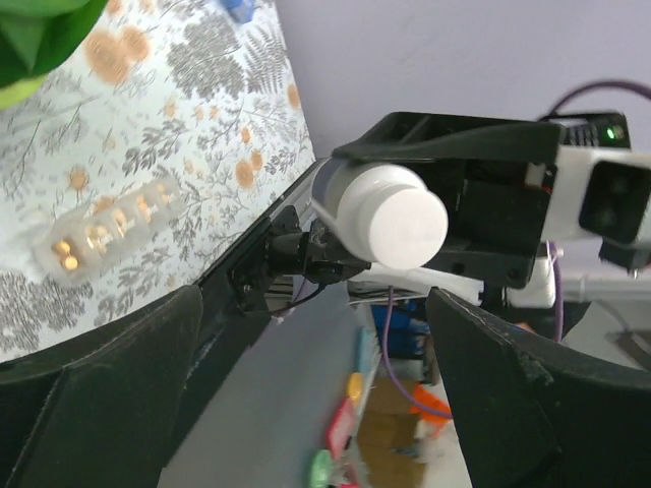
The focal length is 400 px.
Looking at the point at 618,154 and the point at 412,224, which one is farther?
the point at 618,154

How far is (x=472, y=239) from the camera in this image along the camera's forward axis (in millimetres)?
256

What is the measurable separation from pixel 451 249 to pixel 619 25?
53.2cm

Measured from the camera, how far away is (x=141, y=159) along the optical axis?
1.277 ft

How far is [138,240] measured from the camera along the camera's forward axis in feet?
1.260

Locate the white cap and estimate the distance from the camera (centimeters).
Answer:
(392, 215), 17.3 centimeters

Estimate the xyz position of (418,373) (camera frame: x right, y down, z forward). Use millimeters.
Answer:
(658, 819, 2589)

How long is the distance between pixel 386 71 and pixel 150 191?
1.531 feet

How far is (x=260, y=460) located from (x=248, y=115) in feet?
1.589

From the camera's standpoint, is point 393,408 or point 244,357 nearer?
point 244,357

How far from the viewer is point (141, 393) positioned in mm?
99

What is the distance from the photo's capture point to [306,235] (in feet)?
1.826

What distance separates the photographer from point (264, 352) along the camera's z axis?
578 millimetres

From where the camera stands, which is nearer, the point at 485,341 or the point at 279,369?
the point at 485,341

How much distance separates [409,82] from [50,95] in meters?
0.530

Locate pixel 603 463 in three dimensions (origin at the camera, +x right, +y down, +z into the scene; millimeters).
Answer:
(44, 33, 61)

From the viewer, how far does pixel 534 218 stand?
235 millimetres

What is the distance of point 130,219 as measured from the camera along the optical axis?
0.350m
